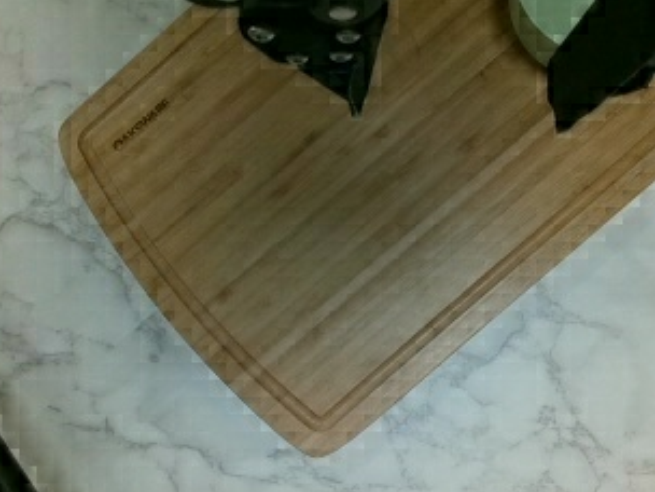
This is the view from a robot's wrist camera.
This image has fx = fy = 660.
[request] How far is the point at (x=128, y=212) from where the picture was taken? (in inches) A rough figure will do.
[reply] 18 inches
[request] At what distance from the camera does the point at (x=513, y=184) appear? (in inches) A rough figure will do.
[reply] 17 inches
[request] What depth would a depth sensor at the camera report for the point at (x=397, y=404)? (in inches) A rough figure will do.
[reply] 17 inches
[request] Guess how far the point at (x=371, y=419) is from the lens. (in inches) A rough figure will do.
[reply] 17 inches
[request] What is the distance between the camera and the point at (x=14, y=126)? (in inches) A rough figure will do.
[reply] 19 inches
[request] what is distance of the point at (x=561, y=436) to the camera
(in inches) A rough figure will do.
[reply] 17 inches
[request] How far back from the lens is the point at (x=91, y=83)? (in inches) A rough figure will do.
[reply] 19 inches
